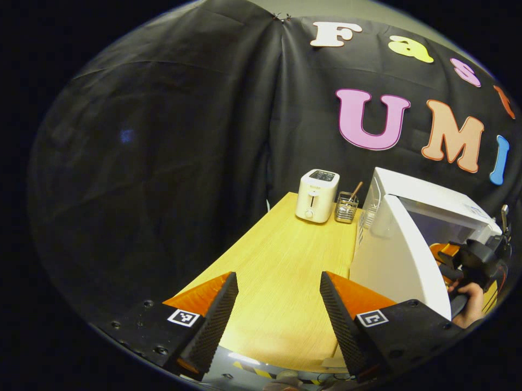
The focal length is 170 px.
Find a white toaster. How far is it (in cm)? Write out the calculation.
Pixel: (317, 187)
Endpoints: (298, 191), (333, 200)
Size in the image = √((333 - 298)² + (200 - 191)²) = 36 px
Actual size ≈ 12.3 cm
Distance from the camera = focal length × actual size / size in the image = 170 × 12.3 / 36 = 58.1 cm
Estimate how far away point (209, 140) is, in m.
0.48
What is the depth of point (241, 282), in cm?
33.7
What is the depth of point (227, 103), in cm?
48.8
